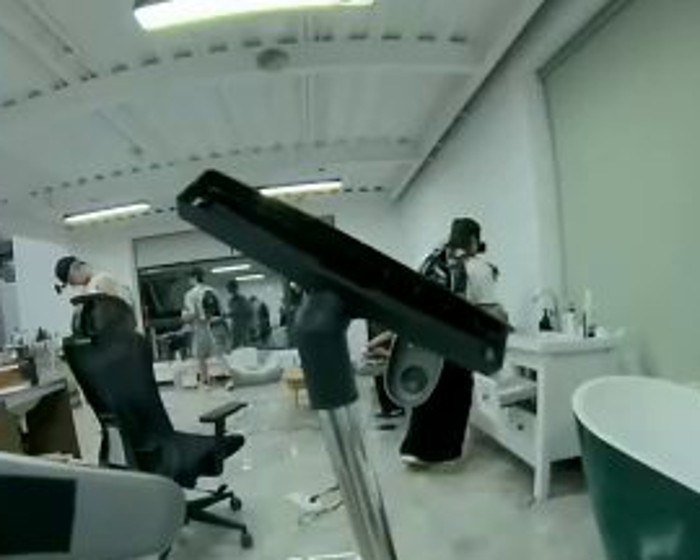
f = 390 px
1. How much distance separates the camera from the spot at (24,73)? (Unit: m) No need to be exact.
2.2 m
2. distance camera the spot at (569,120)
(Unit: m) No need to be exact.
2.4 m
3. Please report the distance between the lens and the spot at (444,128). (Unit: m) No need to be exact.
3.8 m
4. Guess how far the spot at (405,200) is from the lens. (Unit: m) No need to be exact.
5.2 m
